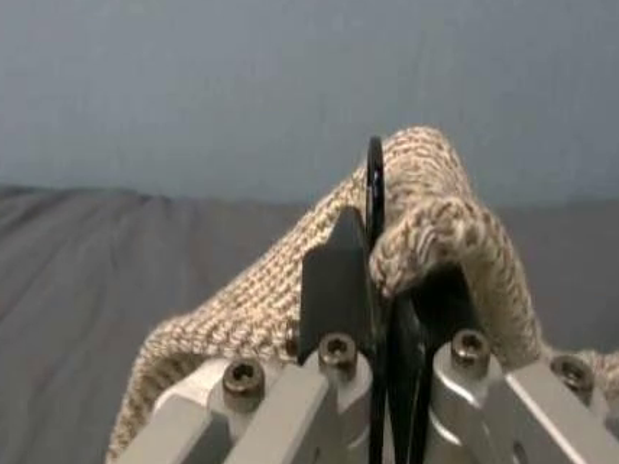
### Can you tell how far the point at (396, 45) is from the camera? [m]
Roughly 0.490 meters

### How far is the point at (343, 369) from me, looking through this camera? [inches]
Roughly 3.6 inches

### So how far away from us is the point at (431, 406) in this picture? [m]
Roughly 0.097 meters

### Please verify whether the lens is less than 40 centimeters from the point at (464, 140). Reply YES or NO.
NO

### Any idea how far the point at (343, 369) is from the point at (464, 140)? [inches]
Roughly 18.4 inches

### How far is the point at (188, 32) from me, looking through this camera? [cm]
Roughly 51.7 centimeters

